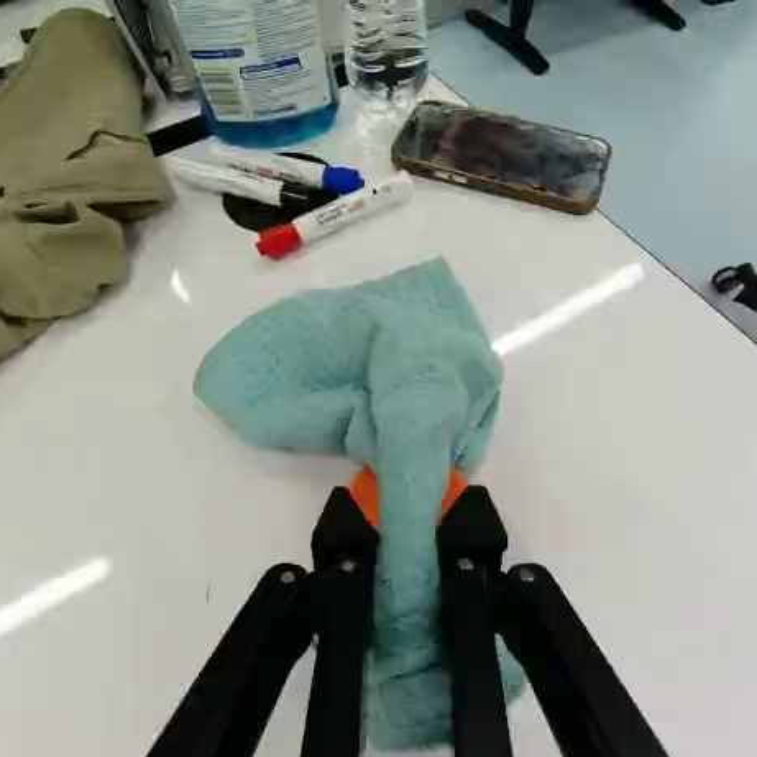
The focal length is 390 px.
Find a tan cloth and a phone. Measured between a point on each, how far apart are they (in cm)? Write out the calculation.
Tan cloth: pixel (15, 189), depth ≈ 23.9 cm
Phone: pixel (475, 148), depth ≈ 30.2 cm
Gap in the image plane ≈ 30.8 cm
Depth gap = 30.2 - 23.9 = 6.3 cm
Straight-line distance = √(gap in the image plane² + depth gap²) = √(30.8² + 6.3²) = 31.4 cm
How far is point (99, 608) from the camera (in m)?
0.18
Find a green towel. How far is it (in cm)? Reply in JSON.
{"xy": [380, 373], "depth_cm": 15.0}
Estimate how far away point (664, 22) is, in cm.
193.7
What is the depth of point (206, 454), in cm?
21.6
